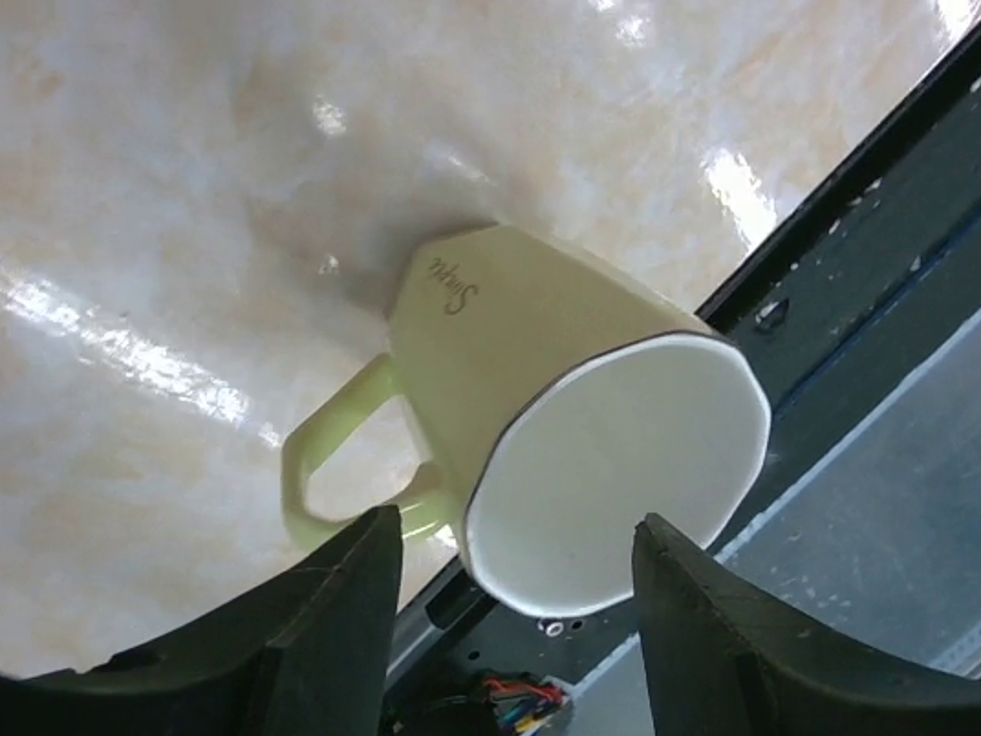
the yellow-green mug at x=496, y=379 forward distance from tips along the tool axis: 0.03 meters
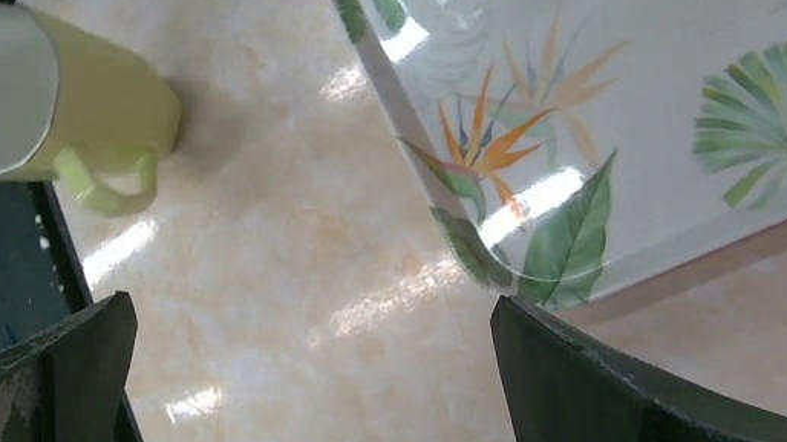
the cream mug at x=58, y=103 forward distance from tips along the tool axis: 0.14 meters
